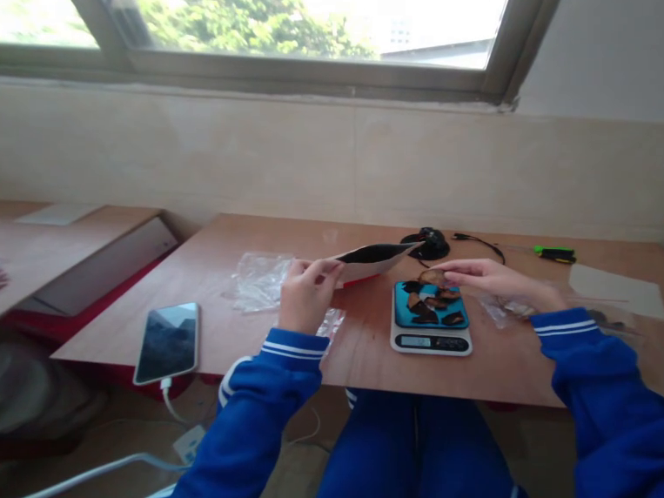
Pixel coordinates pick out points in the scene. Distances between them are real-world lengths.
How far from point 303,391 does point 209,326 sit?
291 millimetres

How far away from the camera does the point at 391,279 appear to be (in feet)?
1.931

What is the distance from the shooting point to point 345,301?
21.49 inches

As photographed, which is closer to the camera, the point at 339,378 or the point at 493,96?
the point at 339,378

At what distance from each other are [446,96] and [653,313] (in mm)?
682

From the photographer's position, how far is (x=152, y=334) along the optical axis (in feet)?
1.691

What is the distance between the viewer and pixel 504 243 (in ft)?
2.190

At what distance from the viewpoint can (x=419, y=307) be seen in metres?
0.480

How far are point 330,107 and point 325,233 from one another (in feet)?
1.223

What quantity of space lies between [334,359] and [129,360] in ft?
1.005

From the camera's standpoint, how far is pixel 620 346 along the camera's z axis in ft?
0.752

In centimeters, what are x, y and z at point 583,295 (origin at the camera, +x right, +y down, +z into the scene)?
(52.0, 12.9, 49.5)

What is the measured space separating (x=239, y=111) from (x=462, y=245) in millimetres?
638

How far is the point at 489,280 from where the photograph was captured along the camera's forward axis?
1.038 ft

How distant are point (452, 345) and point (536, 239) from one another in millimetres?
491

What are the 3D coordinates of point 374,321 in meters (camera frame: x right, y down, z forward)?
(0.080, 0.176, 0.499)

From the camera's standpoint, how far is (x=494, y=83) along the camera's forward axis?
0.454m

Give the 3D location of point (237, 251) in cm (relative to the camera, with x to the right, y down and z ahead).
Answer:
(-21.1, 0.7, 68.9)

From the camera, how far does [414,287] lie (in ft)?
1.701
